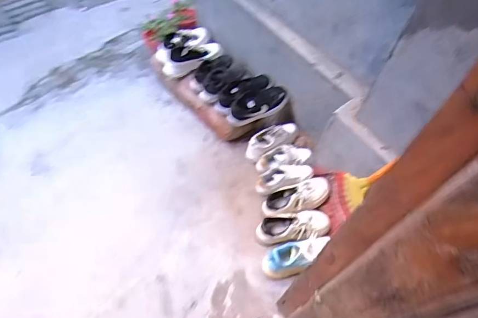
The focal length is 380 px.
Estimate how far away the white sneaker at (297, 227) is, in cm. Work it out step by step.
Edge pixels: (255, 233), (329, 220)
Real size across the view ≈ 26.5 cm
Size in the image = √((329 − 255)² + (233 − 220)²) = 75 px
Distance from the camera = focal length × real size ÷ size in the image = 380 × 26.5 ÷ 75 = 134.3 cm
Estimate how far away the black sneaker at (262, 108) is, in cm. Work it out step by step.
Edge pixels: (227, 116), (288, 94)
Real size across the view ≈ 25.5 cm
Size in the image = √((288 − 227)² + (116 − 94)²) = 65 px
Distance from the camera = focal length × real size ÷ size in the image = 380 × 25.5 ÷ 65 = 149.1 cm
